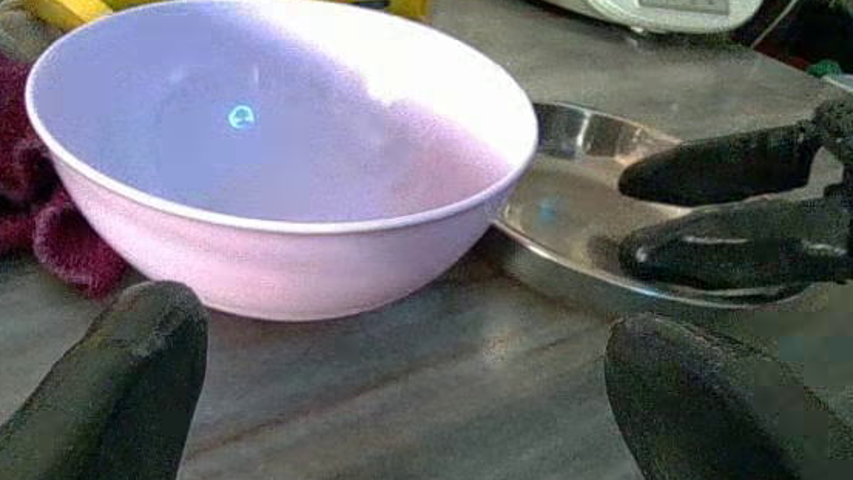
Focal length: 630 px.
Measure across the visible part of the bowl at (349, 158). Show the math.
Real size: about 12.8 cm
Endpoints: (53, 158), (531, 158)
Size in the image = 531 - 53 = 478 px
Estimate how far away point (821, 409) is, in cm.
6.7
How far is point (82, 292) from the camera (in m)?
0.192
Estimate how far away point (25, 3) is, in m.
0.261
